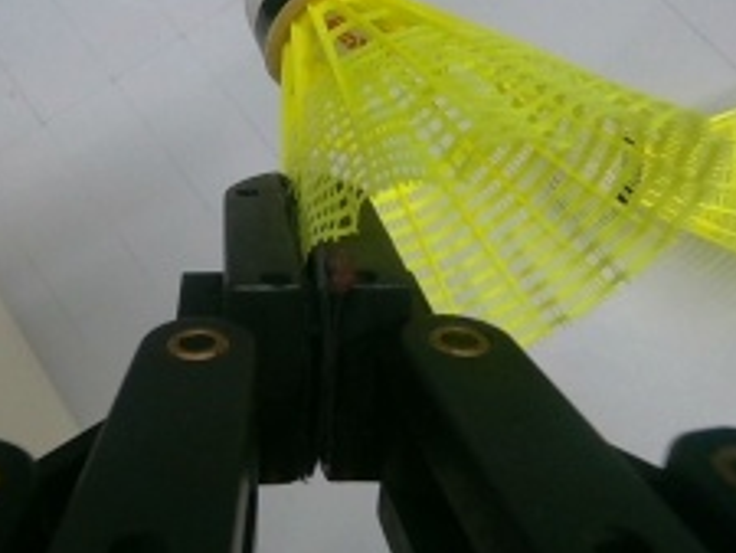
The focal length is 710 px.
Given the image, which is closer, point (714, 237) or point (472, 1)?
point (714, 237)

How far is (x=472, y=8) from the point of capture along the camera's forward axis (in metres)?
0.271

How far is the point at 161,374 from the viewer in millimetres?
72

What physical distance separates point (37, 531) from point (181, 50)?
22.4 cm

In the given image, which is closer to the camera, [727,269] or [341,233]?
[341,233]

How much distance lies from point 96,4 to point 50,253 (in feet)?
0.321

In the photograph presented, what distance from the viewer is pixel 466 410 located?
0.071m

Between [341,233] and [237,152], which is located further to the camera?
[237,152]

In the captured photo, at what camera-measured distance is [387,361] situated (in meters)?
0.086

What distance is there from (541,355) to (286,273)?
16.6 cm

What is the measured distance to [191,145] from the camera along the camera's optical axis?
0.244m

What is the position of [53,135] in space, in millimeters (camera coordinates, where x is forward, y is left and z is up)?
(238, 111, 50)

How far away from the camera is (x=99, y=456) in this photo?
0.195 feet

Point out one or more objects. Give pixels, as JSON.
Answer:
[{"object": "yellow shuttlecock", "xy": [475, 165]}]

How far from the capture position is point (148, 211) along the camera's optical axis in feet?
0.775

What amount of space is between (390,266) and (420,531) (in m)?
0.033

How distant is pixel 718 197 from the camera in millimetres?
224

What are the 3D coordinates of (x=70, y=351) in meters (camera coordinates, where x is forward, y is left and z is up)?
(0.220, 0.097, -0.025)
